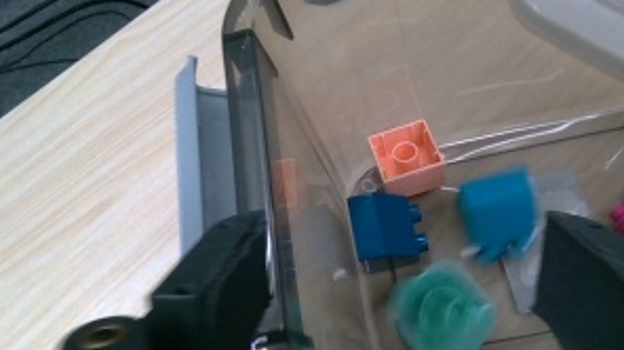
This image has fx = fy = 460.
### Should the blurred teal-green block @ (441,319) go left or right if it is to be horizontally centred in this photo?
left

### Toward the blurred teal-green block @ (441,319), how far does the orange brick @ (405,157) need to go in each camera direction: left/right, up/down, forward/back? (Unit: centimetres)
right: 1.4, down: 7.8 and back: 2.8

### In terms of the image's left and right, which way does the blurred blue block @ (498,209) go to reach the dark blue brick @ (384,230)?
left

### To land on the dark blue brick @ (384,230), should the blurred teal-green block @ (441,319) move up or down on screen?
up

